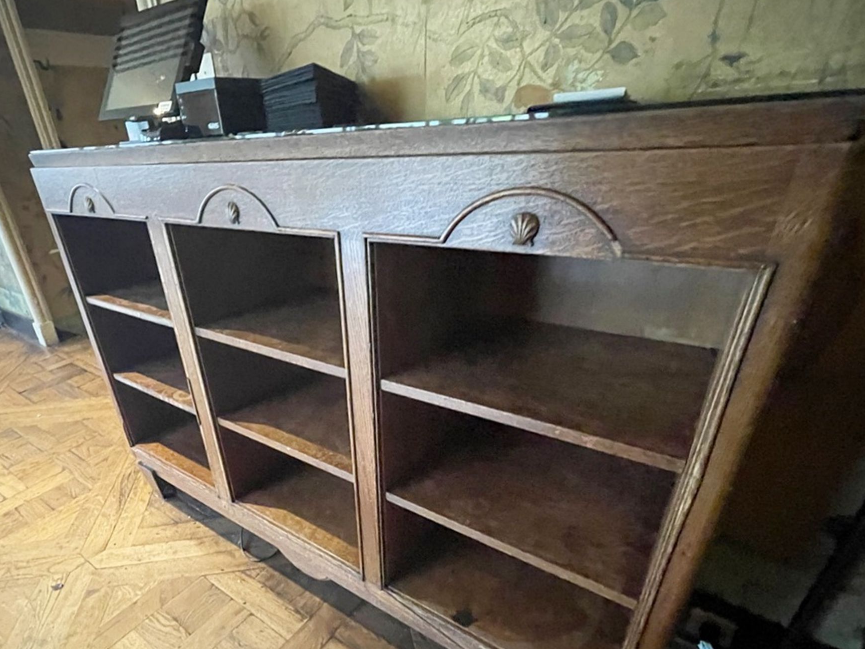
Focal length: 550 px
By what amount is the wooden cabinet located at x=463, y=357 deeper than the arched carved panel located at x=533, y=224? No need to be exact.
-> 1 foot
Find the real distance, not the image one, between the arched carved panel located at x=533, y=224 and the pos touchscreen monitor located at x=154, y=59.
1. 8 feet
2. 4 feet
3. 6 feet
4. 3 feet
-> 2
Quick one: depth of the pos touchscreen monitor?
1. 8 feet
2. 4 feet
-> 2
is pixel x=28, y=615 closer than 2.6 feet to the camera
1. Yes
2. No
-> 2
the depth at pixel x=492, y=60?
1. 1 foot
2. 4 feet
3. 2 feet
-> 2
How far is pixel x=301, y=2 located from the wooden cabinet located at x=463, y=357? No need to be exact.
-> 3 feet
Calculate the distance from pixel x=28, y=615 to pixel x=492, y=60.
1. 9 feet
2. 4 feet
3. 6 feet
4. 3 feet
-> 3
